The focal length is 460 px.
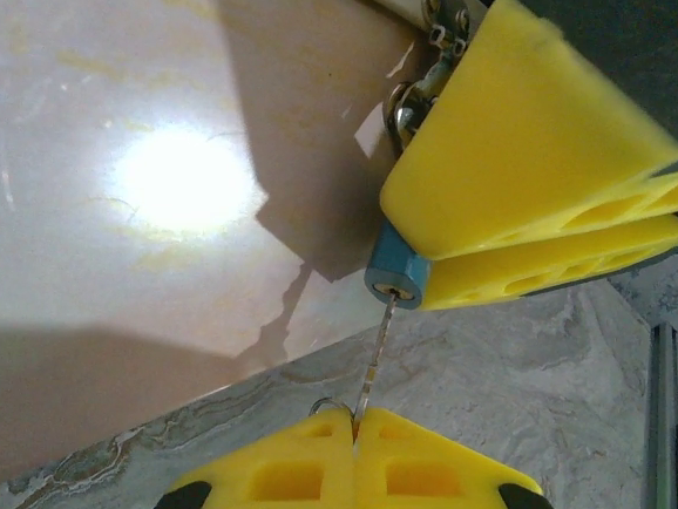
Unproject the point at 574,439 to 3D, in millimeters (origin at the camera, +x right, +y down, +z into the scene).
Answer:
(175, 138, 334)

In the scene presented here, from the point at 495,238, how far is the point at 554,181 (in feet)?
0.039

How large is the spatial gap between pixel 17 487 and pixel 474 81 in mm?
181

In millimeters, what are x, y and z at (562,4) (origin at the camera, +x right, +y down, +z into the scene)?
(32, -36, 66)

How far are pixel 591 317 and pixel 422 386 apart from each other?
0.985ft

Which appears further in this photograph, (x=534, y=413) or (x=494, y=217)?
(x=534, y=413)

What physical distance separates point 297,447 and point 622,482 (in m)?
0.368

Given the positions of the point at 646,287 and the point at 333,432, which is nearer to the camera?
the point at 333,432

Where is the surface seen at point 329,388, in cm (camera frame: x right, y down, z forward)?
(-0.5, 7.1, 24.1)

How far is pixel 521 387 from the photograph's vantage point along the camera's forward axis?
0.337 meters

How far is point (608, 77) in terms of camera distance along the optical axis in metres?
0.062

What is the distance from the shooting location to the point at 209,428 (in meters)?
0.195

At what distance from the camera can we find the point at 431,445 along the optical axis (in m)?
0.074

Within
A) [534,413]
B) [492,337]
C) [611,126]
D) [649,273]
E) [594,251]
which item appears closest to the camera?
[611,126]

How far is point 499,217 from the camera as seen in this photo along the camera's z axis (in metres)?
0.069

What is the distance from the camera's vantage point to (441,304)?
97mm

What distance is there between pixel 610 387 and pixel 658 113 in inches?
17.05

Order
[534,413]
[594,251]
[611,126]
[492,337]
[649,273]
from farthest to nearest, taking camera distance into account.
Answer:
[649,273]
[492,337]
[534,413]
[594,251]
[611,126]

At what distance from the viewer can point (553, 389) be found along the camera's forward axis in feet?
1.175

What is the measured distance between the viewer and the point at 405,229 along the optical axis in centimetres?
7.7

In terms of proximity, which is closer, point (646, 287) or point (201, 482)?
point (201, 482)

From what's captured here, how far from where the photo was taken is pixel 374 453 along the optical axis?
0.071 m

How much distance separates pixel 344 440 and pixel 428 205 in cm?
4.1
